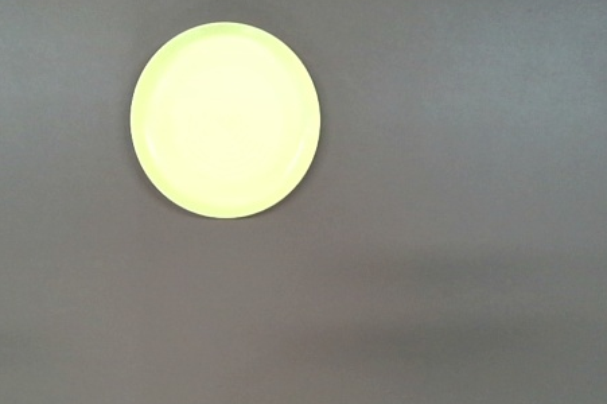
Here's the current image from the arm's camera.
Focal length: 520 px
Can you estimate how wide the yellow plate actually is?
A: 18.3 cm
B: 7.8 cm
C: 11.9 cm
D: 28.1 cm
A

In this picture, how far from the camera is the yellow plate?
A: 134.8 cm
B: 51.2 cm
C: 83.1 cm
B

